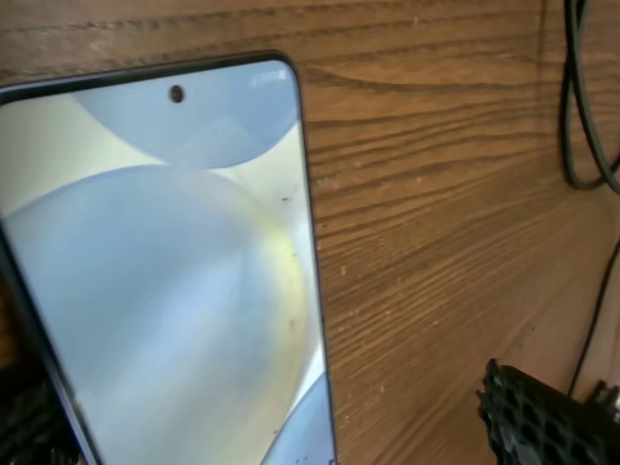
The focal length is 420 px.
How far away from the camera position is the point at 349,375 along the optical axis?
0.548ft

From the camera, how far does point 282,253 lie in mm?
119

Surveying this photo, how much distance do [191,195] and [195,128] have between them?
0.015 meters

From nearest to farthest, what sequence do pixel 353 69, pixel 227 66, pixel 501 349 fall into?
pixel 227 66 < pixel 353 69 < pixel 501 349

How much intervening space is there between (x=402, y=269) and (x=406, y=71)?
2.98 inches

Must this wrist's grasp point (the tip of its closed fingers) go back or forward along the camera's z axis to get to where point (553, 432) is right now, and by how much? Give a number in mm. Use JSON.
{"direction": "back", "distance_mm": 21}

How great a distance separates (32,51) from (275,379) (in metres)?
0.103

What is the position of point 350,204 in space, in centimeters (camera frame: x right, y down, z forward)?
(1.4, -0.9, 14.3)

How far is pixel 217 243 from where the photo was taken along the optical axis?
0.102m

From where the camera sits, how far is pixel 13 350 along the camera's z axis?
8.4 cm

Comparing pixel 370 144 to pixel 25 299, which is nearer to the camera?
pixel 25 299

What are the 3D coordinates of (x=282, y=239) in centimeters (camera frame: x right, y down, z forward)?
(-0.8, 0.2, 11.8)

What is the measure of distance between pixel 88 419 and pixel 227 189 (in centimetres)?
5.9

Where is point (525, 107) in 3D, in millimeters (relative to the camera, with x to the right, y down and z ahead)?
(106, -62, 212)

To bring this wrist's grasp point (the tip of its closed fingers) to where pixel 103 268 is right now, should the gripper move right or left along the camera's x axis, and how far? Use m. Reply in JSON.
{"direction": "left", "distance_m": 0.036}

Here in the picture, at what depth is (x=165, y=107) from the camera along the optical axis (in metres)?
0.087

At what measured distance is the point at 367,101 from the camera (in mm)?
137

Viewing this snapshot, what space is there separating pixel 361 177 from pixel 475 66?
0.077 metres

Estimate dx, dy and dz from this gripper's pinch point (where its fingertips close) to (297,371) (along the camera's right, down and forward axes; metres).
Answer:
(0.002, 0.011, 0.040)

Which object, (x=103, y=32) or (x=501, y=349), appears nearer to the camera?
(x=103, y=32)

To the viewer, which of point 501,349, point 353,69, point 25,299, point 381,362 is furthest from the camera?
point 501,349

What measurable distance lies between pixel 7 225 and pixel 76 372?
0.108ft

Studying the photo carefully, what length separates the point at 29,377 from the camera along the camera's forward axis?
0.286 ft

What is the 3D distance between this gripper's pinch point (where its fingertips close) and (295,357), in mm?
37

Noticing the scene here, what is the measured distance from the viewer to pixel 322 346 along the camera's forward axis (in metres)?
0.142

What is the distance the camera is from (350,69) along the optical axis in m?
0.129

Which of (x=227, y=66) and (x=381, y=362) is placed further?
(x=381, y=362)
